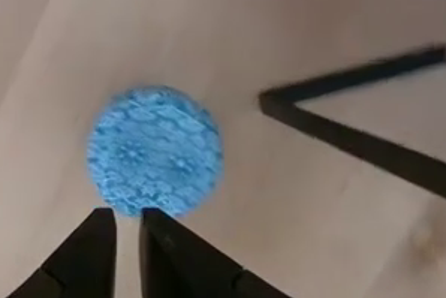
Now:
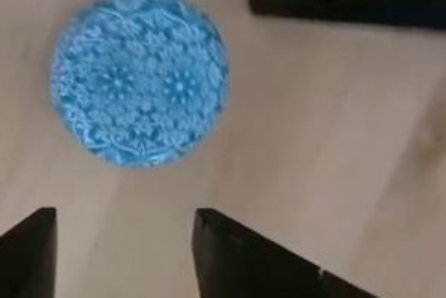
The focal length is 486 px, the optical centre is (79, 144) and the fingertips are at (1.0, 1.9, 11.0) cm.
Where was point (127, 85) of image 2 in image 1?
[139, 156]
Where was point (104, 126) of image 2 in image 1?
[117, 184]
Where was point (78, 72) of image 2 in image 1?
[102, 142]
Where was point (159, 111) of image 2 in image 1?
[162, 179]
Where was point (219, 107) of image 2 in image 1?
[212, 183]
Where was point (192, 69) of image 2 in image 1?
[192, 152]
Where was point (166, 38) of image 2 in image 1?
[174, 126]
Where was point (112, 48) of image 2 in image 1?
[131, 128]
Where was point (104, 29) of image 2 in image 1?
[125, 113]
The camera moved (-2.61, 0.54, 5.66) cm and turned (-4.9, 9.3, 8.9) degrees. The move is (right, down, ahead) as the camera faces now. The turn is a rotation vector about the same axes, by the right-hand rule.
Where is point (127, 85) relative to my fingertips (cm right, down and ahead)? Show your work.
Match in image 1: (139, 156)
Lens distortion: small
With the camera's turn undone = (139, 156) rotated by (4.9, -9.3, -8.9) degrees = (58, 111)
Disparity in x = 58 − 127 = -69 px
Pixels from centre = 58 − 79 = -21 px
Depth = (focal length × move right − pixels from centre × move ahead) ÷ disparity = (486 × (-2.61) − (-21) × 5.66) ÷ (-69) = (-1268.46 − (-118.86)) ÷ (-69) = -1149.6 ÷ (-69) = 16.7 cm
Right of the camera = (x − centre x) × depth ÷ focal length = (127 − 79) × 16.7 ÷ 486 = 1.6 cm
Down from the camera = (y − centre y) × depth ÷ focal length = (85 − 144) × 16.7 ÷ 486 = -2.0 cm
From the fingertips = (right, down, depth) − fingertips = (1.6, -2.0, 16.7) − (1.0, 1.9, 11.0) = (0.6, -3.9, 5.7) cm
Would the fingertips close on that exact spot? no
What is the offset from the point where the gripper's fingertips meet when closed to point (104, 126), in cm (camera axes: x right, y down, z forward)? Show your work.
Match in image 1: (117, 184)
Lens distortion: small
With the camera's turn undone = (117, 184) rotated by (4.9, -9.3, -8.9) degrees = (41, 142)
Disparity in x = 41 − 104 = -63 px
Pixels from centre = 41 − 79 = -38 px
Depth = (focal length × move right − pixels from centre × move ahead) ÷ disparity = (486 × (-2.61) − (-38) × 5.66) ÷ (-63) = (-1268.46 − (-215.08)) ÷ (-63) = -1053.38 ÷ (-63) = 16.7 cm
Right of the camera = (x − centre x) × depth ÷ focal length = (104 − 79) × 16.7 ÷ 486 = 0.9 cm
Down from the camera = (y − centre y) × depth ÷ focal length = (126 − 144) × 16.7 ÷ 486 = -0.6 cm
From the fingertips = (right, down, depth) − fingertips = (0.9, -0.6, 16.7) − (1.0, 1.9, 11.0) = (-0.1, -2.5, 5.7) cm
Would the fingertips close on that exact spot? no
